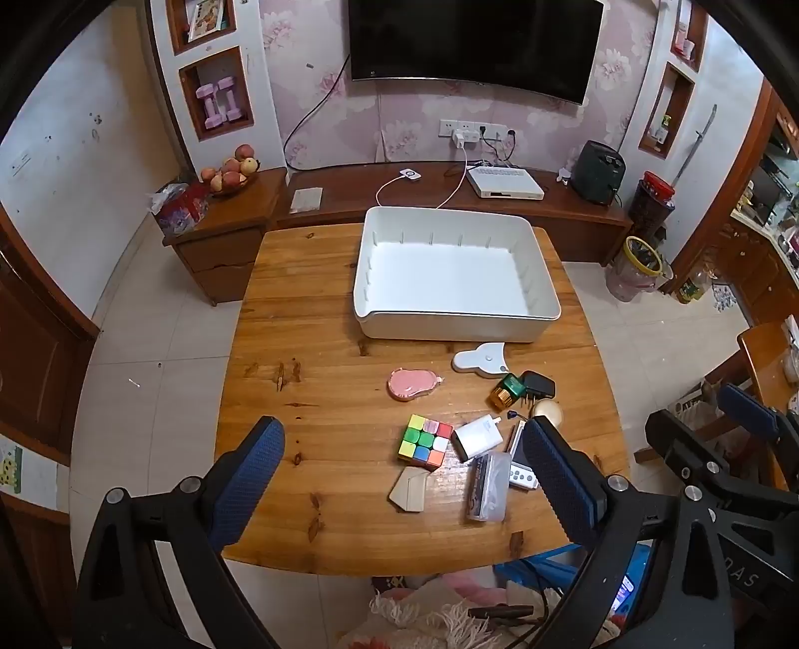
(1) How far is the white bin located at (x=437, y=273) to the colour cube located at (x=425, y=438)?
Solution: 0.314 metres
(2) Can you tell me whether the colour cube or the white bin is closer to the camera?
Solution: The colour cube
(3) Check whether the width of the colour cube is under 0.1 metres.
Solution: Yes
